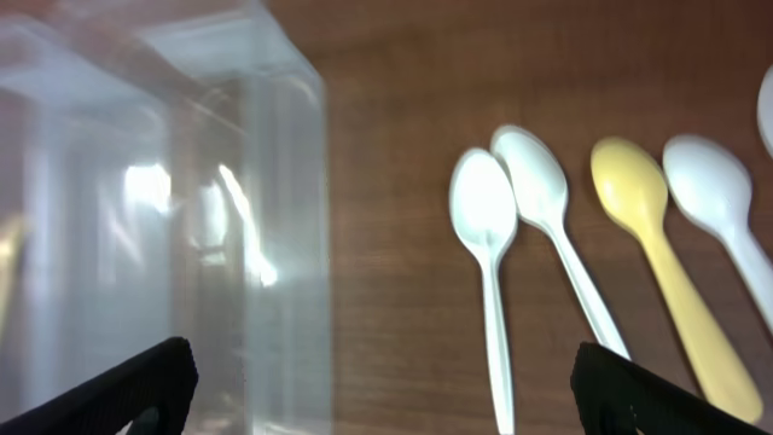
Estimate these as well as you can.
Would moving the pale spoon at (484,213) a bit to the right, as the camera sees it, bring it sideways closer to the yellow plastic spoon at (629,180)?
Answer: Yes.
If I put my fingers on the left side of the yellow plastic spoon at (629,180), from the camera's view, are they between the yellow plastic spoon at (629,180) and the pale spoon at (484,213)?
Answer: Yes.
